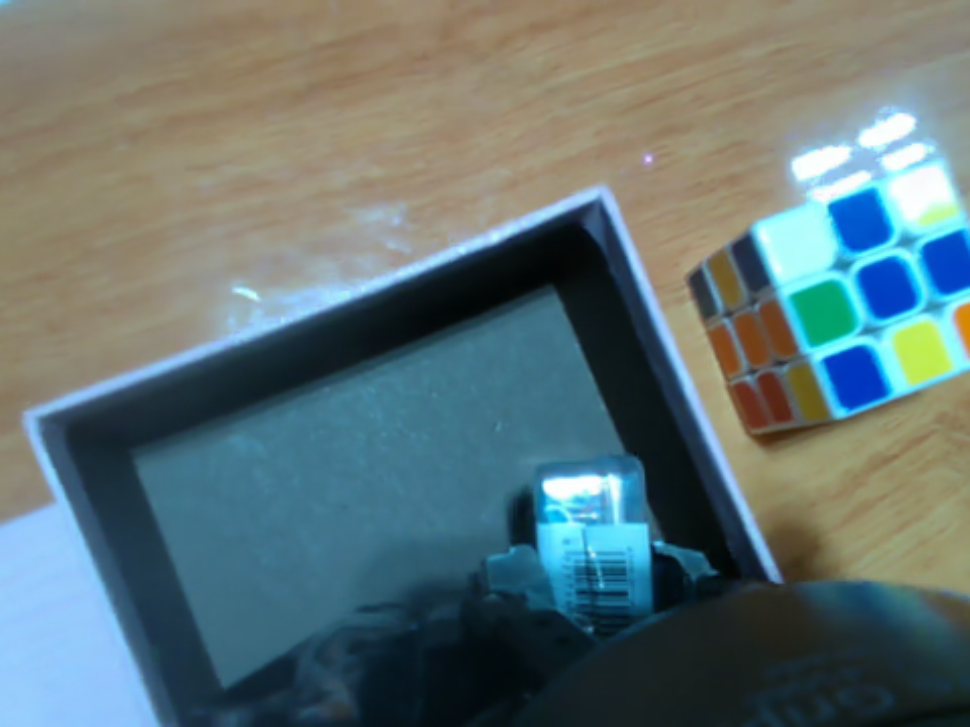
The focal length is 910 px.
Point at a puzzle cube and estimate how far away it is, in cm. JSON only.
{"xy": [851, 303], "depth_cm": 23.7}
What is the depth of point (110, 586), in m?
0.209
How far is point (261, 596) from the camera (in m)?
0.275
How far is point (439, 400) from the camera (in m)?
0.284
